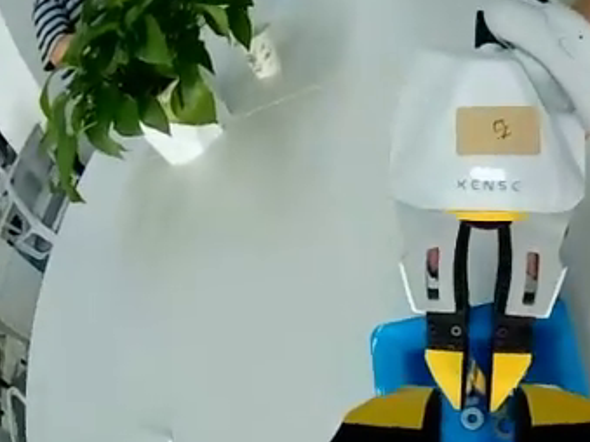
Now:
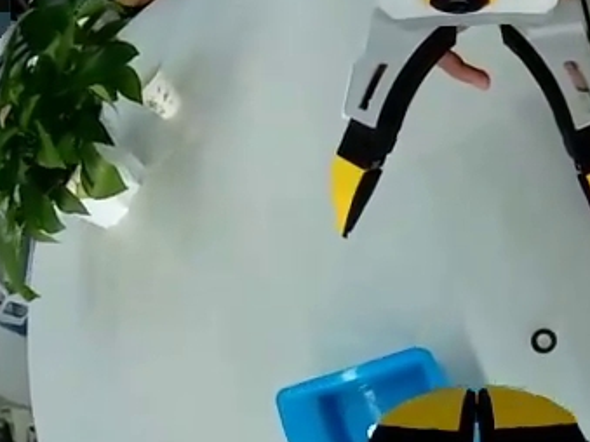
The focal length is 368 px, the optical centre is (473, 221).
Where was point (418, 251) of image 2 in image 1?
hidden
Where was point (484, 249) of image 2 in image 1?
out of view
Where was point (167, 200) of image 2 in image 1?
[253, 148]
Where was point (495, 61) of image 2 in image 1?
out of view
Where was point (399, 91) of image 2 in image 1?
moved
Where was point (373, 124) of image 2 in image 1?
moved
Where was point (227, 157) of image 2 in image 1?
[330, 117]
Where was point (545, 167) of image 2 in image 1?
out of view
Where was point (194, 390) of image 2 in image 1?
[242, 334]
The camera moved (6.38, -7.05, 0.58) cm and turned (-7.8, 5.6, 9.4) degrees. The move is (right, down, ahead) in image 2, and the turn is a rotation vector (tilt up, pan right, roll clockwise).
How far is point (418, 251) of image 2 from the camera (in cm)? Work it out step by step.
Same point in image 1: hidden, so can't triangulate
Depth ≈ 30.3 cm
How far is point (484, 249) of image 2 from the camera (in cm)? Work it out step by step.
Same point in image 1: out of view, so can't triangulate
Depth ≈ 29.8 cm
